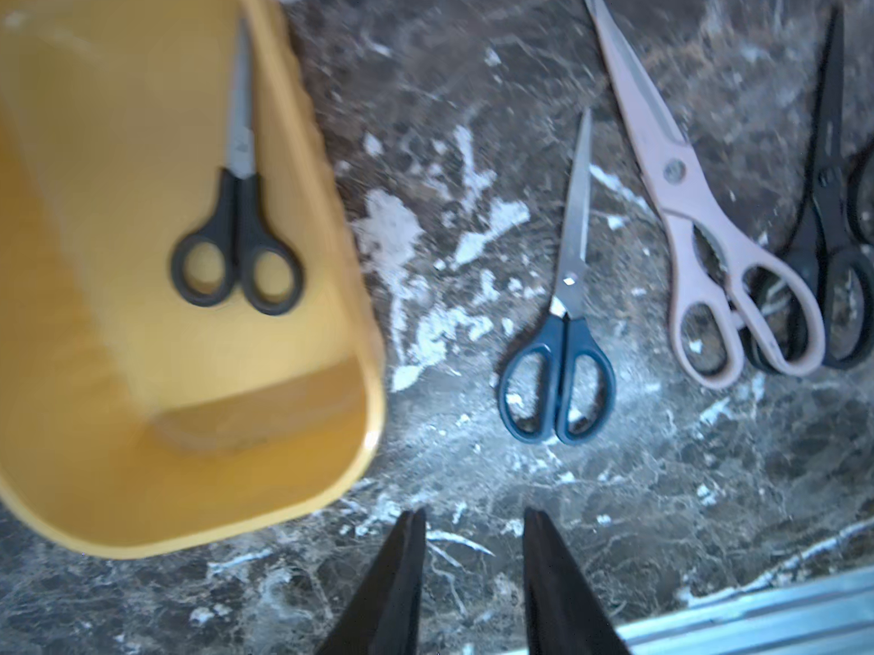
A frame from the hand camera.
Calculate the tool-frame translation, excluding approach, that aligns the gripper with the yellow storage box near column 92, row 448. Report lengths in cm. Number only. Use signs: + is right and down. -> (-19.2, 5.3)
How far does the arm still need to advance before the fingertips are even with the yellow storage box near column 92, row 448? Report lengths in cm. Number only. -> 7.9
